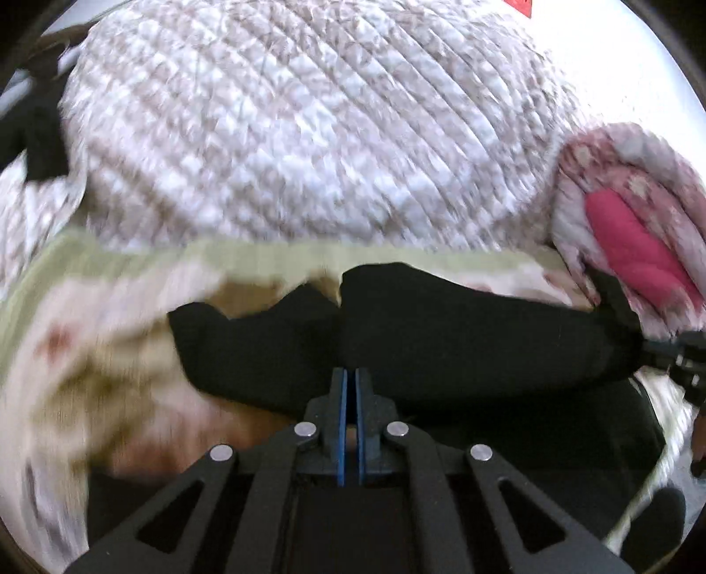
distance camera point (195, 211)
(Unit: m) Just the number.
0.296
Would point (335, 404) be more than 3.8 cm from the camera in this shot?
Yes.
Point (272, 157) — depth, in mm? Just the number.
295
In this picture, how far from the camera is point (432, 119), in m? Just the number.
0.305
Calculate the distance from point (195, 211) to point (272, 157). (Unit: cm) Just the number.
12.2
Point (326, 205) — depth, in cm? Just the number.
34.0
